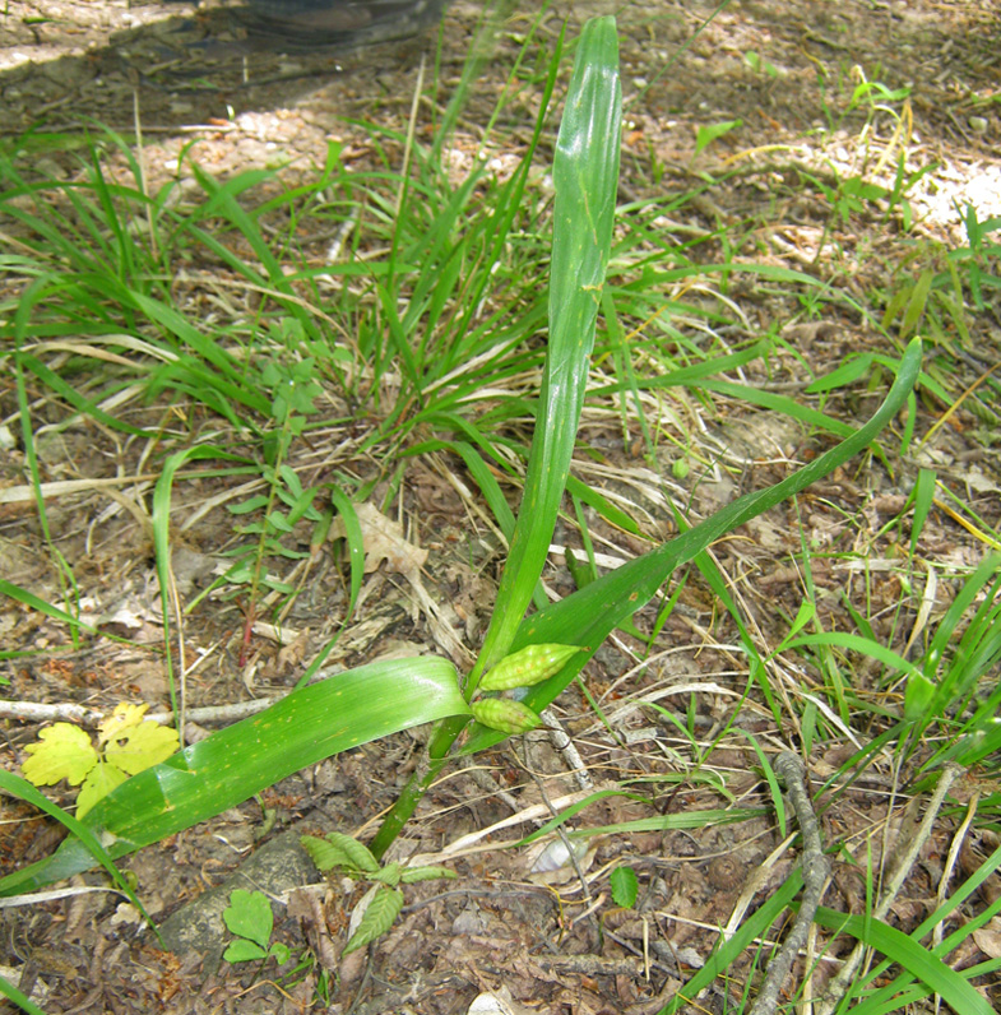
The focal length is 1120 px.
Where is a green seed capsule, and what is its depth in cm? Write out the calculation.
Pixel: (527, 667)
Edges: (480, 685), (579, 648)
Span in the image = sqrt((579 - 480)^2 + (685 - 648)^2) = 106 px
True span ≈ 3.4 cm
Distance from the camera = focal length * true span / span in the image = 1120 * 3.4 / 106 = 35.9 cm
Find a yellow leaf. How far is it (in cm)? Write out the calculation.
Pixel: (59, 756)
Edges: (23, 772), (89, 742)
Span in the image = sqrt((89 - 23)^2 + (772 - 742)^2) = 72 px
True span ≈ 2.6 cm
Distance from the camera = focal length * true span / span in the image = 1120 * 2.6 / 72 = 40.4 cm
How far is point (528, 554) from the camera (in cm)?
38.2
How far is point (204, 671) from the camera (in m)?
0.47
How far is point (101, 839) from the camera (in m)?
0.37
